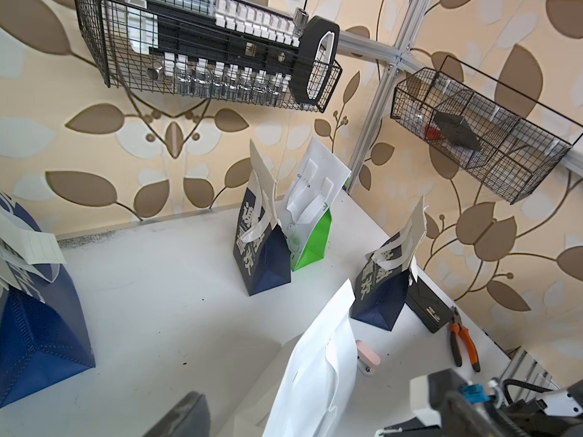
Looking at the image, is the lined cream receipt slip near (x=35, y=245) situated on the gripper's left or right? Left.
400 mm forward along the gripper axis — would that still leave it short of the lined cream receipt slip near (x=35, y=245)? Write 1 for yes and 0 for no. 0
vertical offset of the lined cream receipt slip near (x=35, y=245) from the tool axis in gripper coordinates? Down: 66 mm.
